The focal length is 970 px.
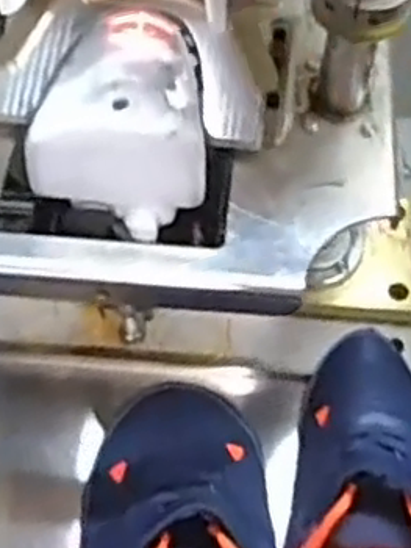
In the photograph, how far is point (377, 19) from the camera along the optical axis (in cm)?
48.8

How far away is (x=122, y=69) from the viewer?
524 millimetres

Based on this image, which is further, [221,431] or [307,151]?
[221,431]

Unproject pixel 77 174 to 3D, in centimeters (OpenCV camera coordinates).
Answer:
(-7.2, -5.6, 54.5)

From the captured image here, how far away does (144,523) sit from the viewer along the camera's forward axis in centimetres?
58.5

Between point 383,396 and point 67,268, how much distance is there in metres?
0.233

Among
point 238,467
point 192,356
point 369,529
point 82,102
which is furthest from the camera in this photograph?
point 192,356

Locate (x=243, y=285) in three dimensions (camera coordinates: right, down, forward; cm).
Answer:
(2.0, 0.6, 51.4)

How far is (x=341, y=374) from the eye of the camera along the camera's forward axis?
0.652 metres

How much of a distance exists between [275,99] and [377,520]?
0.249 meters

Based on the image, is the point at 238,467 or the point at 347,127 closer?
the point at 347,127

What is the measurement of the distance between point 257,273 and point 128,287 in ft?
0.227

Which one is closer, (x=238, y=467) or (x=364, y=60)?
(x=364, y=60)

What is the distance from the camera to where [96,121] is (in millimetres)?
507

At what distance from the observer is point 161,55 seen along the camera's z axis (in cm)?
53.1

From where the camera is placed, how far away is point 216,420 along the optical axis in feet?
2.173

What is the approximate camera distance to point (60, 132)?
510 mm

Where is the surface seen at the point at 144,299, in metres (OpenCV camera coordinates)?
(-0.032, 0.013, 0.530)

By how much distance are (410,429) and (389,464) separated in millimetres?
46

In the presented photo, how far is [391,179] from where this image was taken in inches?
21.60

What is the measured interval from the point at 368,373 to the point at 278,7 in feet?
0.810

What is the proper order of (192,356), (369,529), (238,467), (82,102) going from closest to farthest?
(82,102)
(369,529)
(238,467)
(192,356)

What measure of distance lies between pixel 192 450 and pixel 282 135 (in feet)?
0.714
